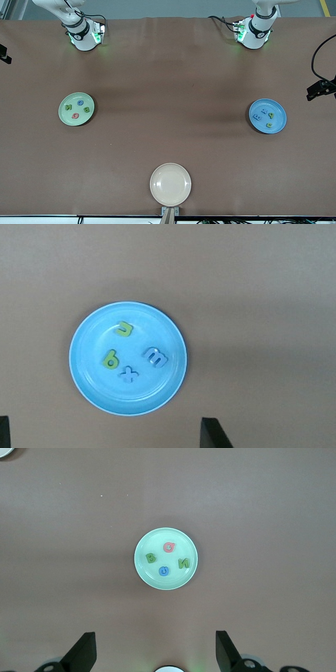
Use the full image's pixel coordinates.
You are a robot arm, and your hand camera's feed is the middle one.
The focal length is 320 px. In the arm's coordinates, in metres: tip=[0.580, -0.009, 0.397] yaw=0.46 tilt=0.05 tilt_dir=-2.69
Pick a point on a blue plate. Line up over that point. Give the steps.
Blue plate: pixel (148, 390)
Spot straight below the gripper: (130, 329)
Gap right in the picture ≈ 0.030 m
Gap up in the picture ≈ -0.109 m
Picture right, in the arm's axes = (cos(yaw), sin(yaw)) = (cos(0.46), sin(0.46)) = (0.896, 0.444)
Picture up, in the arm's axes = (-sin(yaw), cos(yaw)) = (-0.444, 0.896)
Move = gap right * picture right + gap up * picture up = 0.030 * (0.896, 0.444) + (-0.109) * (-0.444, 0.896) = (0.075, -0.084) m
Goal = tip + move = (0.580, -0.009) + (0.075, -0.084) = (0.655, -0.093) m
Length of the move = sqrt(0.075^2 + (-0.084)^2) = 0.113 m
Lined up already (within 0.02 m)? 0.113 >= 0.02, so no
